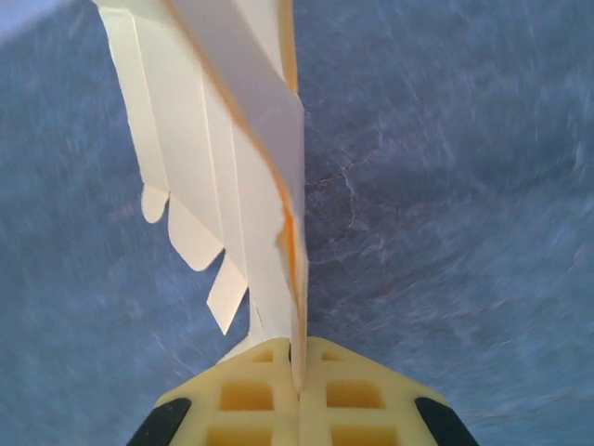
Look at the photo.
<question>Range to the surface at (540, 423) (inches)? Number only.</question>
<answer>7.5</answer>
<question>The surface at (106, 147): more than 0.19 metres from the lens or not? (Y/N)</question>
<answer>Y</answer>
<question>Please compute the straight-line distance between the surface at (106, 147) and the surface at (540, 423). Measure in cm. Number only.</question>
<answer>42.5</answer>
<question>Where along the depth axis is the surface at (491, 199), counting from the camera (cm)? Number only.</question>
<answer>22.0</answer>
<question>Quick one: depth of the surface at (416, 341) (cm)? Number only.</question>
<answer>22.2</answer>
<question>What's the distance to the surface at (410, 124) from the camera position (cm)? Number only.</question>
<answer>25.0</answer>
